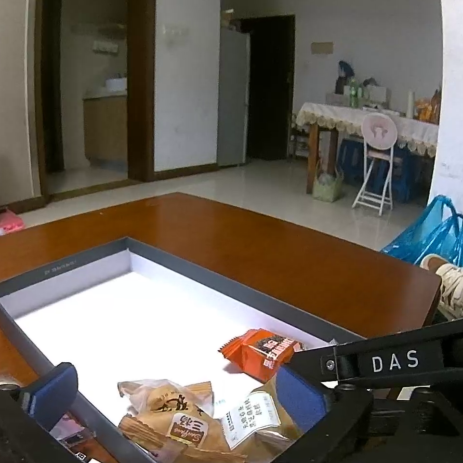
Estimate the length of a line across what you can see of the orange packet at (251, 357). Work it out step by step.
True span ≈ 4.1 cm
Edges: (237, 371), (276, 334)
Apparent span = √((276 - 237)² + (371 - 334)²) = 54 px
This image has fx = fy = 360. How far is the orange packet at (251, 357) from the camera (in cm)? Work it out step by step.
Depth = focal length · true span / apparent span = 360 · 4.1 / 54 = 27.3 cm
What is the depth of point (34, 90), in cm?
195.2
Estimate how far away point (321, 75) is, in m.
3.612
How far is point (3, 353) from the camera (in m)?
0.291
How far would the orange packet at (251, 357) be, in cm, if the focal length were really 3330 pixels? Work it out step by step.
Depth = focal length · true span / apparent span = 3330 · 4.1 / 54 = 252.8 cm
